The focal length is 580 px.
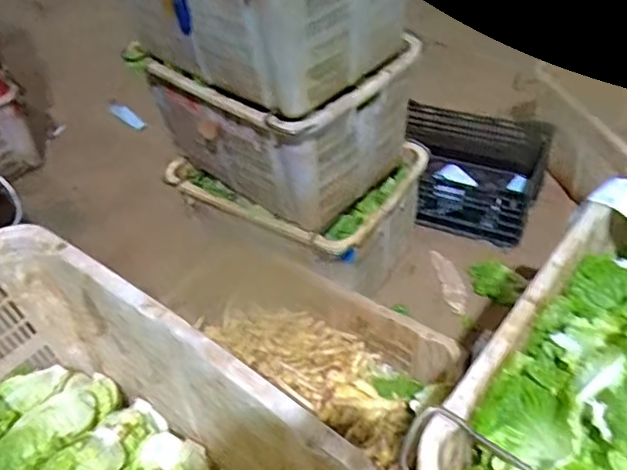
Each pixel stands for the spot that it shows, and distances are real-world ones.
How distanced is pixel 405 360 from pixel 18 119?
1884 millimetres

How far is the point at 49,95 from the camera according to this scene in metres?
2.57

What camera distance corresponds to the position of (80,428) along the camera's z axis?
0.84 m

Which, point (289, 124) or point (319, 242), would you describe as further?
point (319, 242)

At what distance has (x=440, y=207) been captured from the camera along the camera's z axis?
1940mm

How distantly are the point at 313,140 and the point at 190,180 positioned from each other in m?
0.62

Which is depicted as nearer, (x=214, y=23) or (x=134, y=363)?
(x=134, y=363)

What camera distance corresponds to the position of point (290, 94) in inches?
48.05

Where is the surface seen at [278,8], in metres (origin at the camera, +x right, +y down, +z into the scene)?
(-0.064, -0.419, 1.072)

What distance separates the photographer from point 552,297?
87.3cm

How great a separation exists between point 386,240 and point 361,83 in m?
0.49

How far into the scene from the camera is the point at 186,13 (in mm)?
1233

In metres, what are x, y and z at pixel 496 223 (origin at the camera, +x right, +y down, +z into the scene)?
(0.560, -0.037, 1.775)

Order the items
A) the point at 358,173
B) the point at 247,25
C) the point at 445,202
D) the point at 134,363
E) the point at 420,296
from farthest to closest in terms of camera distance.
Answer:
the point at 445,202 > the point at 420,296 > the point at 358,173 > the point at 247,25 > the point at 134,363

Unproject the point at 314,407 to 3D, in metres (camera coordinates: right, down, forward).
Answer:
(0.002, 0.368, 1.231)

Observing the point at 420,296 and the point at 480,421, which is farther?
the point at 420,296

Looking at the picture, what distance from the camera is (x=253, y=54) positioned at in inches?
47.05

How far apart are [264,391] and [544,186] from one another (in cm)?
155.4

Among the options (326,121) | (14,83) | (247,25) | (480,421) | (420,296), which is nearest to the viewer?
(480,421)

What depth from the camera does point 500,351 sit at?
0.76 meters

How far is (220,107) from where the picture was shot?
53.38 inches

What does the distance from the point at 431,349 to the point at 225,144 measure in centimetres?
70.4

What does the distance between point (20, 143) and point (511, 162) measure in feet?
6.42
